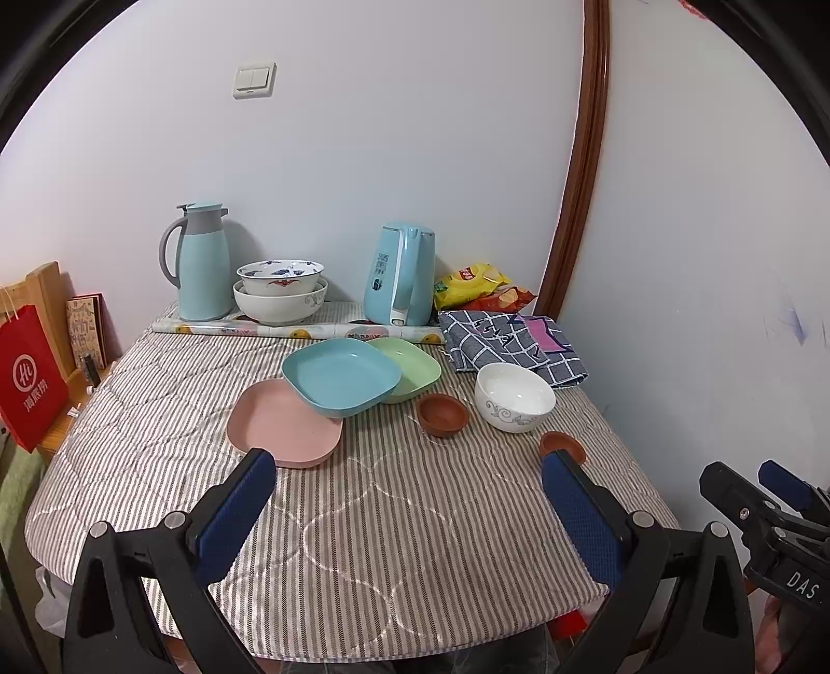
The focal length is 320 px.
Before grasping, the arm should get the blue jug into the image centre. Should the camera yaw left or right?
left
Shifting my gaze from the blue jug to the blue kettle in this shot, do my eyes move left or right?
right
